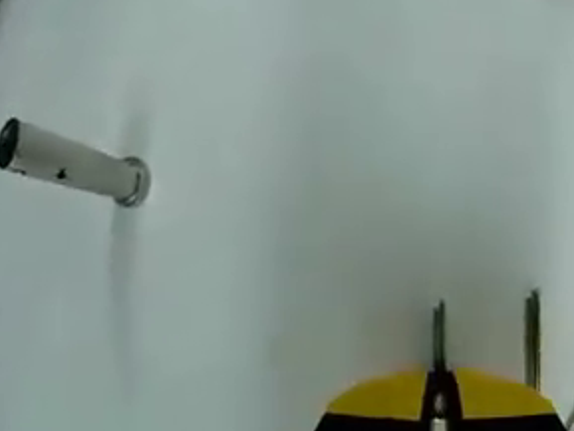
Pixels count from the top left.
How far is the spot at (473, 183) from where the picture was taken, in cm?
The spot at (473, 183) sits 11.9 cm from the camera.
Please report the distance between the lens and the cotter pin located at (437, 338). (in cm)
Along the camera's viewing axis, the cotter pin located at (437, 338) is 11.8 cm out.
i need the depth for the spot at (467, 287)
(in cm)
The z-distance from the camera to the spot at (467, 287) is 11.7 cm.
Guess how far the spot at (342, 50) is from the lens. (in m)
The camera is separated from the spot at (342, 50) by 0.136 m.
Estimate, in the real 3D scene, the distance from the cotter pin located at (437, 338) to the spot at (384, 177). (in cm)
In the real scene, the cotter pin located at (437, 338) and the spot at (384, 177) are separated by 5.2 cm, point to point.
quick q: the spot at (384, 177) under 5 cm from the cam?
No.
